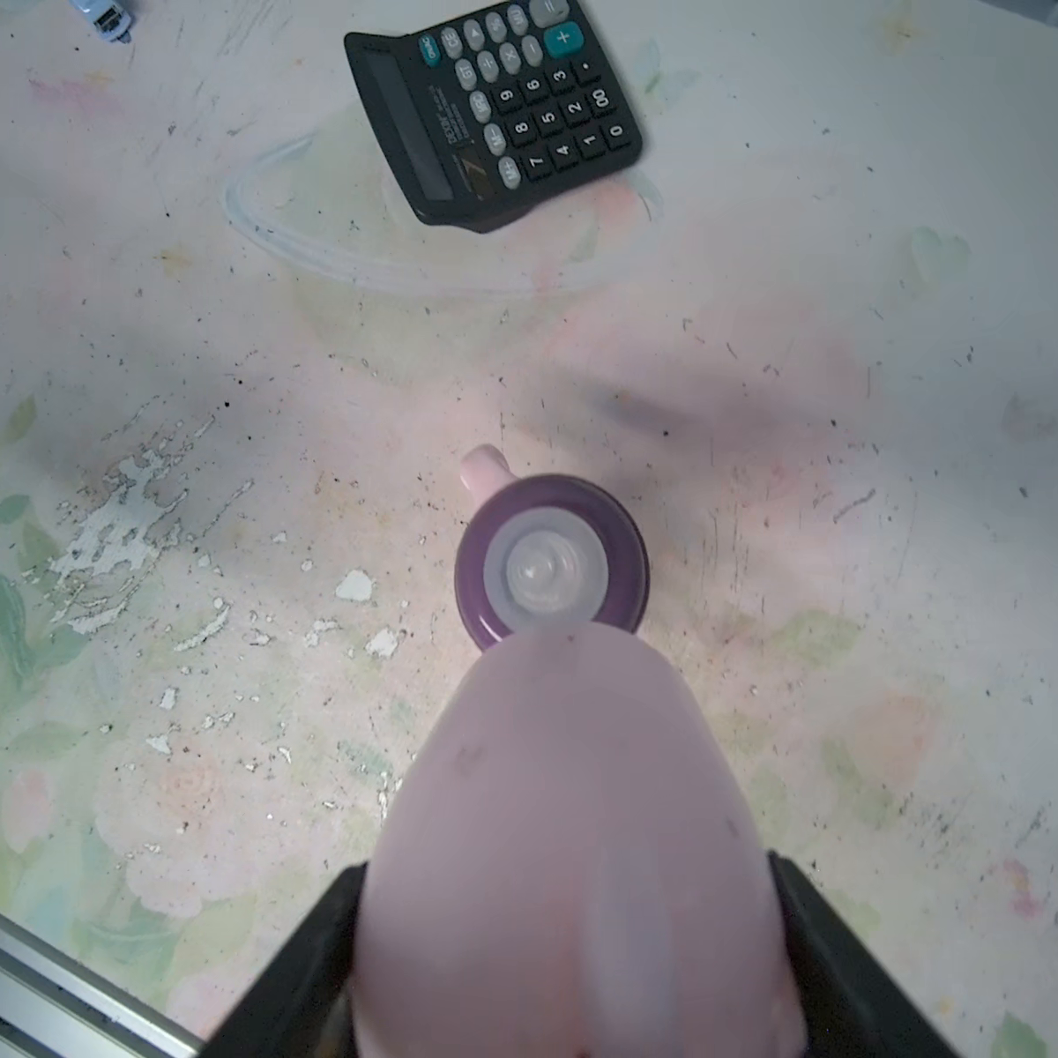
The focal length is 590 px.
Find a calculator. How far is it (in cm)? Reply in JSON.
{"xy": [495, 104], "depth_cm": 35.0}
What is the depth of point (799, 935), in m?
0.08
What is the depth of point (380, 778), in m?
0.34
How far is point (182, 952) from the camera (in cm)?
33.2
